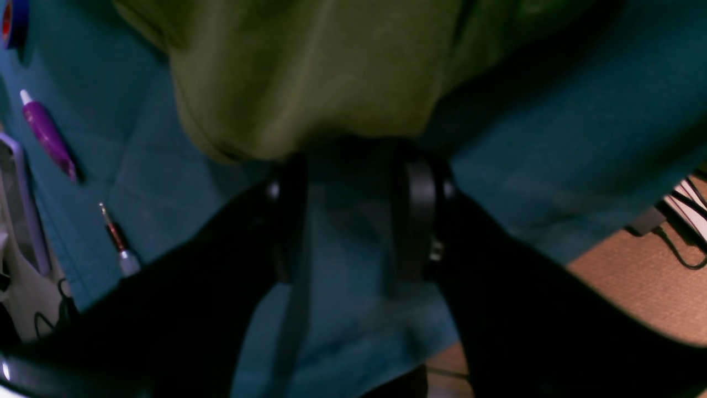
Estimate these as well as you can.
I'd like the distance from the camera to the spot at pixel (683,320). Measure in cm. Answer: Roughly 71.6cm
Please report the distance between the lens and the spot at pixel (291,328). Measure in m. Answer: Roughly 0.173m
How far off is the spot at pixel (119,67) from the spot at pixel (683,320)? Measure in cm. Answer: Roughly 114.2cm
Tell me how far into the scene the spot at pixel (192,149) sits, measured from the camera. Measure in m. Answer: Roughly 0.166m
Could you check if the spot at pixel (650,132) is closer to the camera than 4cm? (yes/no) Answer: No
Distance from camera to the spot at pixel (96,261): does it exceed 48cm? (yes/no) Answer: No
